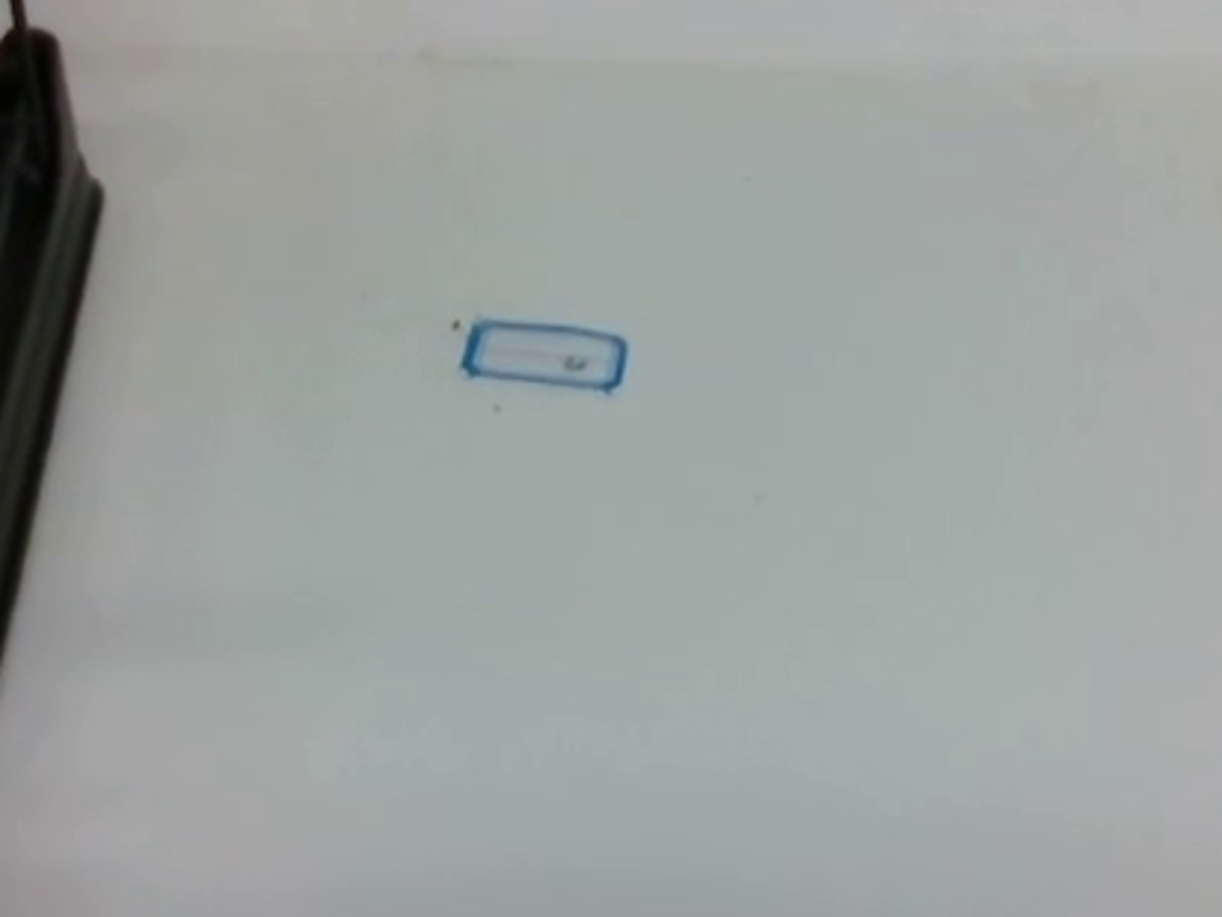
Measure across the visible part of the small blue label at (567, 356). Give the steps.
Real size ≈ 3.9 cm
Edge pixels: (462, 344), (627, 363)
Size in pixels = √((627 − 462)² + (363 − 344)²) = 166 px
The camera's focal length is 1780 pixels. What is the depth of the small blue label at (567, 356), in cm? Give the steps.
Depth = focal length × real size / size in pixels = 1780 × 3.9 / 166 = 41.8 cm
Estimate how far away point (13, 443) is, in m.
0.37
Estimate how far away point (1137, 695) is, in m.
0.35
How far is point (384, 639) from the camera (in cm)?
34.6
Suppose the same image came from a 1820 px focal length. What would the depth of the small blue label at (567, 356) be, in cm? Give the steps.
Depth = focal length × real size / size in pixels = 1820 × 3.9 / 166 = 42.8 cm
